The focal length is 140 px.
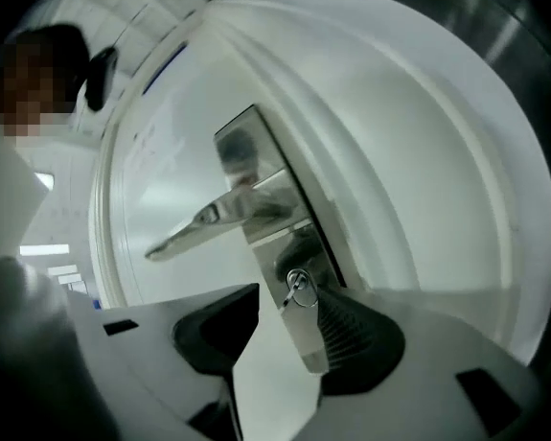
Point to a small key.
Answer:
(299, 287)

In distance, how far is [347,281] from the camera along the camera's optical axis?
0.113 m

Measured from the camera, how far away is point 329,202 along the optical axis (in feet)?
0.392

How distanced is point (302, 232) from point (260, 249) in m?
0.044

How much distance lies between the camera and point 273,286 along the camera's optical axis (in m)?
0.134

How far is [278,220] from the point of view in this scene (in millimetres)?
128

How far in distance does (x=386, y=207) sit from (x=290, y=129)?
11.3 centimetres

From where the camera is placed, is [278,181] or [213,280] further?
[213,280]

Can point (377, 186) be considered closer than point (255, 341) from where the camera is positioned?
Yes

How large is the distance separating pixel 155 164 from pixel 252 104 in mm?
236

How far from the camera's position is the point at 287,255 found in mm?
126

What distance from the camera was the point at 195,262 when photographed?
186 millimetres

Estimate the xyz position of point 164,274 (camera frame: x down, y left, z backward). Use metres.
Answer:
(0.101, 0.205, -0.224)

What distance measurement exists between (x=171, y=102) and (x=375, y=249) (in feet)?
1.516

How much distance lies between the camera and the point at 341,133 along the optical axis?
9.2cm

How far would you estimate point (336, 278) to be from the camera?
0.111 meters

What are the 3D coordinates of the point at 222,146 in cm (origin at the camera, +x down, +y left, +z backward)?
(-9.2, 6.7, -16.3)

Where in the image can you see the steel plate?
(264, 209)

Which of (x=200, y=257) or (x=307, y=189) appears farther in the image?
(x=200, y=257)
